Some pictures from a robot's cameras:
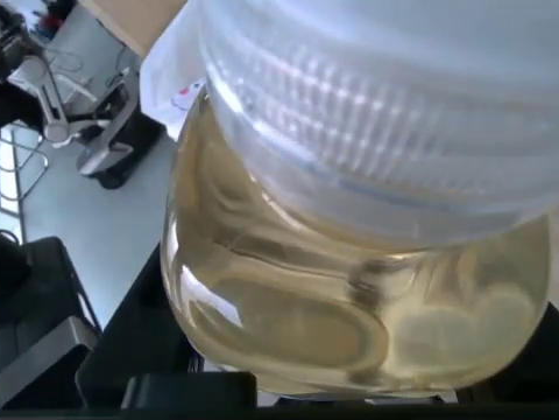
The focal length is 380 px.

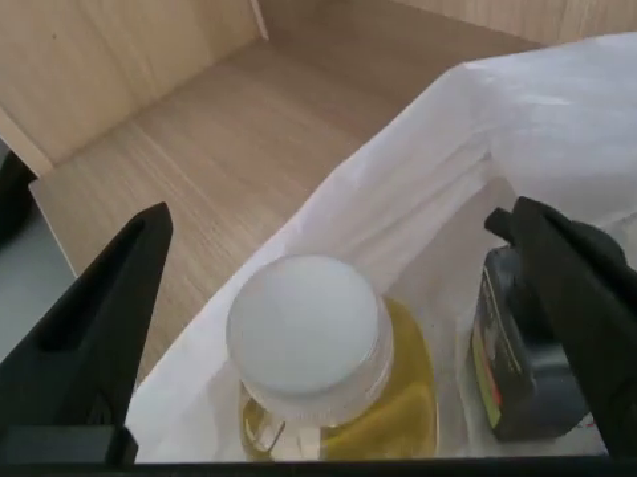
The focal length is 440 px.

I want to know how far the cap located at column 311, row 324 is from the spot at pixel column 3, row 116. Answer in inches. 18.8 inches.
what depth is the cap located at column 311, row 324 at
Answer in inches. 3.3 inches.
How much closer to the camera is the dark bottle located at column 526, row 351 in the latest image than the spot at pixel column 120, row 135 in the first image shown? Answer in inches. 64.7 inches.
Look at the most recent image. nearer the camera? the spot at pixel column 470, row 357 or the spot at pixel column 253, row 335 The spot at pixel column 253, row 335.
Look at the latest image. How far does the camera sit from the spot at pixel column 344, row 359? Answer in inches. 3.1 inches.
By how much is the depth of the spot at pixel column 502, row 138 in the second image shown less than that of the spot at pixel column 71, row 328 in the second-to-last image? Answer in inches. 8.5 inches.
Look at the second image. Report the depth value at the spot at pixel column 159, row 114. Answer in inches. 20.0 inches.
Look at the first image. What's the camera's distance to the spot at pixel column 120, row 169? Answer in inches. 74.9 inches.
